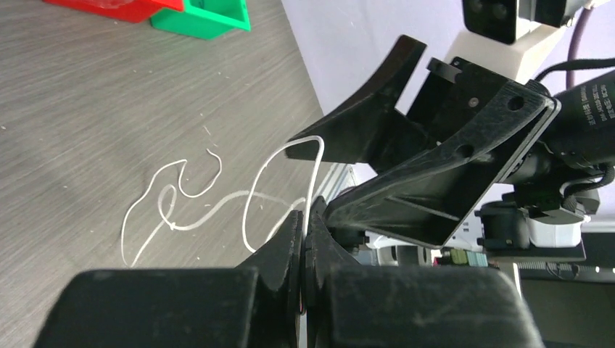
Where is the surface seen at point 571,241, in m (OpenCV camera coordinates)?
(0.360, 0.089, 0.421)

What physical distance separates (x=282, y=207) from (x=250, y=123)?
17.7 cm

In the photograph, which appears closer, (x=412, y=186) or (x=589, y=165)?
(x=412, y=186)

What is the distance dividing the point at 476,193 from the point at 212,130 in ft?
1.34

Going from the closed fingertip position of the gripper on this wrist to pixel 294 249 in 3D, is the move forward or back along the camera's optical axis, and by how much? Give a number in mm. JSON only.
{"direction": "back", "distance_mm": 56}

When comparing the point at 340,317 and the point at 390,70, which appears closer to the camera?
the point at 340,317

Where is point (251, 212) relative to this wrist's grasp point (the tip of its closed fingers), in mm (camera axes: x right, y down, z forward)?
(-96, 45, 400)

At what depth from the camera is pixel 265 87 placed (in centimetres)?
62.2

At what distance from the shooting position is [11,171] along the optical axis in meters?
0.28

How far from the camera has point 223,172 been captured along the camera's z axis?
503 mm

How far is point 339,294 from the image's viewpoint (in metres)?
0.03

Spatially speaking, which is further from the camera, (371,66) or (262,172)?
(371,66)

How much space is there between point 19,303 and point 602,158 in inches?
18.66

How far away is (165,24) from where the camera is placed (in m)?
0.42

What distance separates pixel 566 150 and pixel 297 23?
2.152 ft

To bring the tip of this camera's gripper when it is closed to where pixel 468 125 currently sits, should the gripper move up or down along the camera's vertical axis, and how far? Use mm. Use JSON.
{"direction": "up", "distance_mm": 44}

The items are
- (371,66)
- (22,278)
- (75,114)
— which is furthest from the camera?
(371,66)

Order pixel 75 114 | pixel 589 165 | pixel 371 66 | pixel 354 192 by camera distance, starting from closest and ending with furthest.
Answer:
1. pixel 354 192
2. pixel 589 165
3. pixel 75 114
4. pixel 371 66

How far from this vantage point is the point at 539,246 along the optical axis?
1.495 feet

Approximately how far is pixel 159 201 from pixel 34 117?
6.07 inches

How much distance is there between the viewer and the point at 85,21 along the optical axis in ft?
1.14

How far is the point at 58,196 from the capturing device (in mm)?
309

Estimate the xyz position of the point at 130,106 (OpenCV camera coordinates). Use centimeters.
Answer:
(-21.7, -8.6, 38.2)

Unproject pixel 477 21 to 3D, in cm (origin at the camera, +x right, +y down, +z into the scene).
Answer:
(10.5, -9.6, 19.2)

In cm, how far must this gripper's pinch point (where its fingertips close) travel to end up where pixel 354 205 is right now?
3.1

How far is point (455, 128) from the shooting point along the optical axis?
19.4 cm

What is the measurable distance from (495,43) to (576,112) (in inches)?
2.91
